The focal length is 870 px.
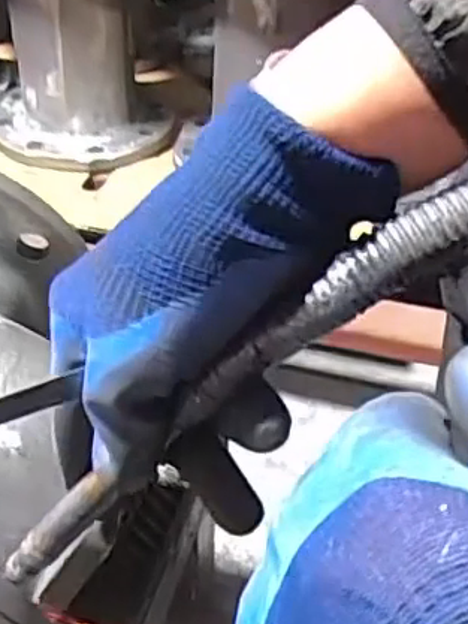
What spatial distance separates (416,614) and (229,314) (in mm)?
132

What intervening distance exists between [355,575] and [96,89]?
0.853 metres

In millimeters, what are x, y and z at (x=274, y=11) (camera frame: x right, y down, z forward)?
(37, -278, 842)

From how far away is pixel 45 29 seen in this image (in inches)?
35.45

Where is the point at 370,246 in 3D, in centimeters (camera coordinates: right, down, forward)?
(4.2, -2.0, 27.2)

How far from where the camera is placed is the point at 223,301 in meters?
0.271

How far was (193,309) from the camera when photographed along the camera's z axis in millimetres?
267

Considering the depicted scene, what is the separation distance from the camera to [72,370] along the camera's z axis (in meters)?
0.308

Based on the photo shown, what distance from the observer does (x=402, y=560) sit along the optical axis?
6.68 inches

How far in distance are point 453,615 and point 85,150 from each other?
0.862m

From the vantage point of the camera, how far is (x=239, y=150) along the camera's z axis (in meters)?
0.260

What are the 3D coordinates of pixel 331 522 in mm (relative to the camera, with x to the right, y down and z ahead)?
(21, 46, 187)

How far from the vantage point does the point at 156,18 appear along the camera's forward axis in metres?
1.282

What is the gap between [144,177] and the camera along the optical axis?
96.7 cm

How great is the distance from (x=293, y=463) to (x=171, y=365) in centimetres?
40.7

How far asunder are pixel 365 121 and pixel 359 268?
43mm

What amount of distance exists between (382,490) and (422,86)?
0.131 meters

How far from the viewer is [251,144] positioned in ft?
0.850
